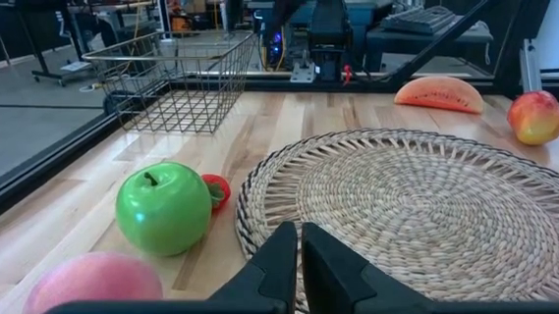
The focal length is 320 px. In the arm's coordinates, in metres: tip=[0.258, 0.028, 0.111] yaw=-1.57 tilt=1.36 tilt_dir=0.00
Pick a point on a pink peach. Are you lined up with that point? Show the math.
Pink peach: at (100, 276)
Spot straight below the gripper: below the image
Error right in the image: about -0.104 m
Error up in the image: about 0.035 m
Image right, in the arm's axes = (cos(yaw), sin(yaw)) = (cos(-1.57), sin(-1.57)) = (0.001, -1.000)
Image up, in the arm's axes = (-sin(yaw), cos(yaw)) = (1.000, 0.001)
Move = error right * image right + error up * image up = -0.104 * (0.001, -1.000) + 0.035 * (1.000, 0.001) = (0.035, 0.104) m
Goal = tip + move = (0.258, 0.028) + (0.035, 0.104) = (0.293, 0.132) m
Length of the move = sqrt(0.035^2 + 0.104^2) = 0.110 m
Lined up (within 0.02 m)? 0.110 >= 0.02, so no
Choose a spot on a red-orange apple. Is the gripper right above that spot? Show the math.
Red-orange apple: at (536, 119)
Spot straight below the gripper: below the image
Error right in the image: about 0.320 m
Error up in the image: about 0.288 m
Image right, in the arm's axes = (cos(yaw), sin(yaw)) = (cos(-1.57), sin(-1.57)) = (0.001, -1.000)
Image up, in the arm's axes = (-sin(yaw), cos(yaw)) = (1.000, 0.001)
Move = error right * image right + error up * image up = 0.320 * (0.001, -1.000) + 0.288 * (1.000, 0.001) = (0.288, -0.320) m
Goal = tip + move = (0.258, 0.028) + (0.288, -0.320) = (0.546, -0.292) m
Length of the move = sqrt(0.288^2 + (-0.320)^2) = 0.431 m
Lined up (within 0.02 m)? 0.431 >= 0.02, so no
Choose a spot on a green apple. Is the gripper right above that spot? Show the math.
Green apple: at (163, 197)
Spot straight below the gripper: below the image
Error right in the image: about -0.091 m
Error up in the image: about 0.111 m
Image right, in the arm's axes = (cos(yaw), sin(yaw)) = (cos(-1.57), sin(-1.57)) = (0.001, -1.000)
Image up, in the arm's axes = (-sin(yaw), cos(yaw)) = (1.000, 0.001)
Move = error right * image right + error up * image up = -0.091 * (0.001, -1.000) + 0.111 * (1.000, 0.001) = (0.111, 0.091) m
Goal = tip + move = (0.258, 0.028) + (0.111, 0.091) = (0.369, 0.119) m
Length of the move = sqrt(0.111^2 + 0.091^2) = 0.144 m
Lined up (within 0.02 m)? 0.144 >= 0.02, so no
